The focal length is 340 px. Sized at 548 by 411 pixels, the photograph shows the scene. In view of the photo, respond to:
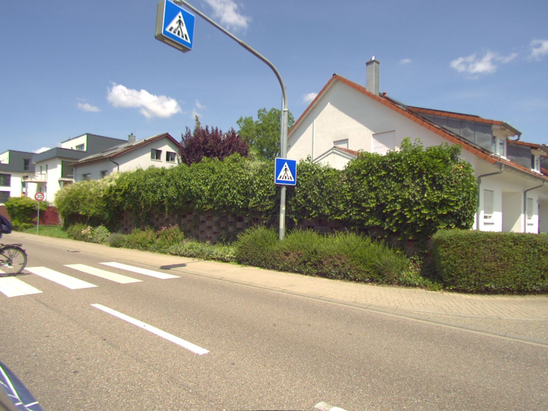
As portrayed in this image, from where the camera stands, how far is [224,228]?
13.0 m

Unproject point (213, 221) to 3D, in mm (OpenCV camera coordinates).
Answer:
(-2360, 610, 13416)

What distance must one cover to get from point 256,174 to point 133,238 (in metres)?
7.55

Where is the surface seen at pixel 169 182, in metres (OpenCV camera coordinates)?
(-4.51, -0.97, 14.71)

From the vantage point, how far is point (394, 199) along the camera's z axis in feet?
27.3

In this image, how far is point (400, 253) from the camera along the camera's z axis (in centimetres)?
846

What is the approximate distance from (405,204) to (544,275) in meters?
2.98

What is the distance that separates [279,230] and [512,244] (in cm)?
599

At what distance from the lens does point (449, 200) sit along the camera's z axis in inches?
298

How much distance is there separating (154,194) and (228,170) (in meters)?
4.88

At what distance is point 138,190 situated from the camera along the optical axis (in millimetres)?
15964

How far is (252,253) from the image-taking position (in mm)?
10225

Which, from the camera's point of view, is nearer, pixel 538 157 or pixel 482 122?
pixel 482 122

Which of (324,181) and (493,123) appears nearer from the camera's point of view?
(324,181)

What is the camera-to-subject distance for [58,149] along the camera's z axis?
52016 mm

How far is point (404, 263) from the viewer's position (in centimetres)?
797

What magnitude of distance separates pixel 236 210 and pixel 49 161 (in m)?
55.7

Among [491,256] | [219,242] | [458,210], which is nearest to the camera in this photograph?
[491,256]

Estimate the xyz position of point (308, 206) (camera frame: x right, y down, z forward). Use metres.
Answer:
(1.03, 0.04, 10.21)

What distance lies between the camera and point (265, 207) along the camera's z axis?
11.2 meters

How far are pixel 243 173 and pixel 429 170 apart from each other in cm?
599

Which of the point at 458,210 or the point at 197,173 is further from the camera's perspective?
the point at 197,173

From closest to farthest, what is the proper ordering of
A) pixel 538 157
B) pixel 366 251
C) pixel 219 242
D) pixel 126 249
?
pixel 366 251, pixel 219 242, pixel 126 249, pixel 538 157
